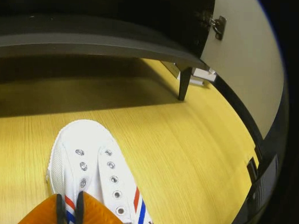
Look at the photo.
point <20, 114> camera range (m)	0.23
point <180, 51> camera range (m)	0.34
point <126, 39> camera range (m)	0.27
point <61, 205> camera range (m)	0.10
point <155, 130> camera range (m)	0.32
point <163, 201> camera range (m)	0.22
